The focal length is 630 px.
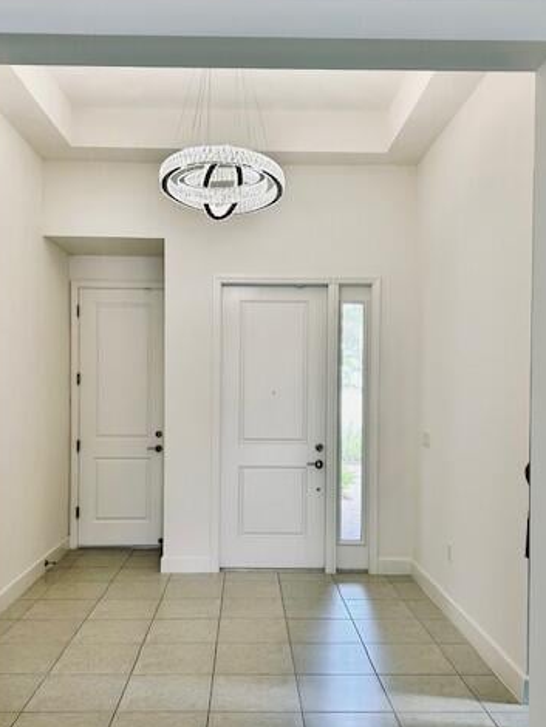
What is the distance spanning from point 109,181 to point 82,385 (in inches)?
66.9

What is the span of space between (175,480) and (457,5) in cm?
361

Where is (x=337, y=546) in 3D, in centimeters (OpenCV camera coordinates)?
(50, 141, 479)

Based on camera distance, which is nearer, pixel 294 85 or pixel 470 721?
pixel 470 721

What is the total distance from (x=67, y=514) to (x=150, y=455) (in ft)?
2.84

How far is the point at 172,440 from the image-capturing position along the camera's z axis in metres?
4.70

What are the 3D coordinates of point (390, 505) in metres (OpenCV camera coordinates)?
(0.88, 1.07, 4.72)

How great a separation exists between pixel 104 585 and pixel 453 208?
3.44 meters

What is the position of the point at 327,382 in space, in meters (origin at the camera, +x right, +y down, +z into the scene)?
(0.41, 0.15, 4.85)

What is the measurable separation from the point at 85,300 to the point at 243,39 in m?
3.84

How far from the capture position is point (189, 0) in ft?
6.12

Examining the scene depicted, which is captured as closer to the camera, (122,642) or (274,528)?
(122,642)

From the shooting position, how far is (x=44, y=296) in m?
4.72

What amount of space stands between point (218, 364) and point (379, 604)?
80.3 inches

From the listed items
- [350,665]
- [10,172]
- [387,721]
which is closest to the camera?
[387,721]

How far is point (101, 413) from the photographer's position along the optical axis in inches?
210

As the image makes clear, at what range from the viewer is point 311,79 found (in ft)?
13.3

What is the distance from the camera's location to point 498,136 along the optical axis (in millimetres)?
3253

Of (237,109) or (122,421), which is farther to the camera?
(122,421)

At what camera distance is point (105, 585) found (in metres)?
4.37

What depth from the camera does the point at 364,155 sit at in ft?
15.1

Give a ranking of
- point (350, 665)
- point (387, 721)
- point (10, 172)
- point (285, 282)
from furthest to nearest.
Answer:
point (285, 282) → point (10, 172) → point (350, 665) → point (387, 721)

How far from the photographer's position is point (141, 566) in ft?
15.8
